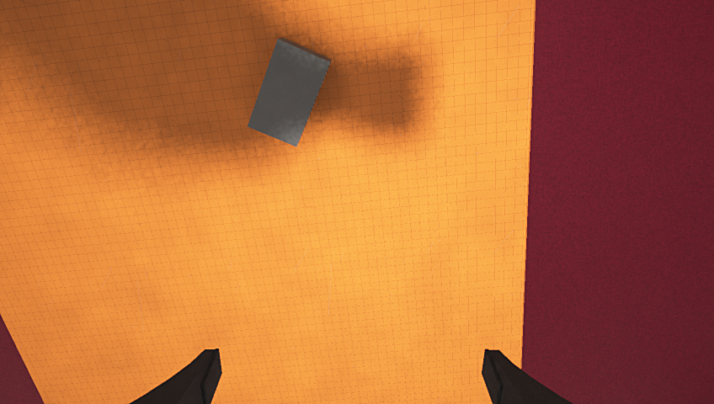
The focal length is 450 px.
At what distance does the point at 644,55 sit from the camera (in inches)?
48.99

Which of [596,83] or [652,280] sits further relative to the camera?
[652,280]

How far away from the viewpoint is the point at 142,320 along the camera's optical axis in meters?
0.475

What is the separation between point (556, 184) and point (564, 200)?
6.3 cm

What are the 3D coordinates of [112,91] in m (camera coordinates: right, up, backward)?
(-0.207, 0.094, -0.385)

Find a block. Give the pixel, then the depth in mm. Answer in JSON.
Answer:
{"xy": [289, 91], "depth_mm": 360}

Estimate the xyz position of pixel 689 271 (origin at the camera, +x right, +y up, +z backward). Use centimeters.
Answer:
(110.0, -23.0, -150.3)

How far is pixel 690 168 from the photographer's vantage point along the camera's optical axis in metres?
1.367

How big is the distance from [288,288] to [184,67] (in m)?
0.227

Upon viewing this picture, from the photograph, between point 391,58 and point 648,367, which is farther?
point 648,367

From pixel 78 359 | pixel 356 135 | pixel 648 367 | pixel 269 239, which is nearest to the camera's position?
pixel 356 135

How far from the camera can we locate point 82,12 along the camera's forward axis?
361 mm

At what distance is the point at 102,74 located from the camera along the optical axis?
1.245 feet

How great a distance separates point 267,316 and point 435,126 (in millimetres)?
257

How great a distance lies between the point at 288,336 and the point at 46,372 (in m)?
0.276

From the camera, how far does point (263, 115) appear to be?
367mm

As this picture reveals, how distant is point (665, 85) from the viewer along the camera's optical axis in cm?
127.4

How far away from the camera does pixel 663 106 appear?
1.297 m
